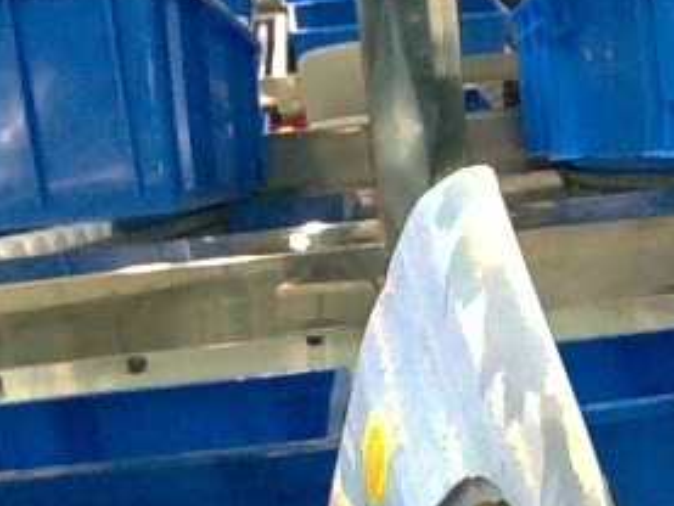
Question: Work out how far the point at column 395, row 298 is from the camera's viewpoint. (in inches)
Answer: 5.2 inches

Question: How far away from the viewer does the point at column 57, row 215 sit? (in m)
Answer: 0.710 metres

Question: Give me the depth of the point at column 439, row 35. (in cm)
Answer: 37.8 centimetres

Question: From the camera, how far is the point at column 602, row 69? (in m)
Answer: 0.514 metres

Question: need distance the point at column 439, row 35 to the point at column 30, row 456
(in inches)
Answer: 38.4 inches

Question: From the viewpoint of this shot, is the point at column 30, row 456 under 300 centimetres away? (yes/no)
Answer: yes

